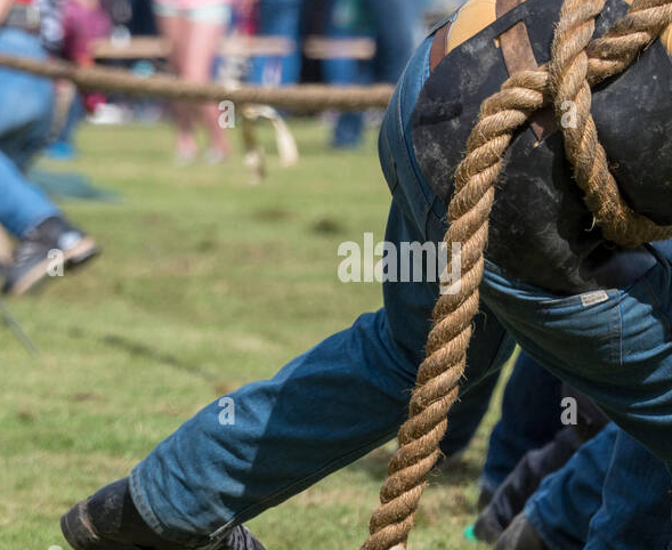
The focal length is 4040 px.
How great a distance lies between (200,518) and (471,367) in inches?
22.3

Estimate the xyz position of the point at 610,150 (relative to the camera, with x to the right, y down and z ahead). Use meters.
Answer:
(0.43, -0.20, 6.36)

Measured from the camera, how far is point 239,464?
7.30 m

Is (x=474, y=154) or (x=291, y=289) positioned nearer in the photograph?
(x=474, y=154)

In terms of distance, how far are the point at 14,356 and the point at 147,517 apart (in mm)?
7874

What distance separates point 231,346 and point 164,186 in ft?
35.3

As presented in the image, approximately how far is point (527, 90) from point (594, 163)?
0.55 ft

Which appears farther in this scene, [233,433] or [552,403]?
[552,403]

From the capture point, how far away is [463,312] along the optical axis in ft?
21.5

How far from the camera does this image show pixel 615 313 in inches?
258

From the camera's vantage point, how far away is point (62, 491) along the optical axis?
37.2 feet

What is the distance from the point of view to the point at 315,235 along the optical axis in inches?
854

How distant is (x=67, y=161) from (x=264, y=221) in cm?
715

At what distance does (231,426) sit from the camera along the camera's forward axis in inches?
287

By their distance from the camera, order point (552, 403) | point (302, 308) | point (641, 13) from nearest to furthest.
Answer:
point (641, 13), point (552, 403), point (302, 308)

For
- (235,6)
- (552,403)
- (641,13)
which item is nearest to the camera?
(641,13)

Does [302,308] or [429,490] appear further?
[302,308]

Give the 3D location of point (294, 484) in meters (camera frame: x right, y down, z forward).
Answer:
(-0.08, 0.38, 7.39)

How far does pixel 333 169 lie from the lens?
2833 centimetres

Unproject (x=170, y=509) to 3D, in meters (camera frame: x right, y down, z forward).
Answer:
(-0.30, 0.43, 7.36)

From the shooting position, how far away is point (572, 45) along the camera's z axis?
20.6 ft

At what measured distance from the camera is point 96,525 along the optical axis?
7.60 meters

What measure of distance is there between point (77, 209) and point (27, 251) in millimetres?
6188
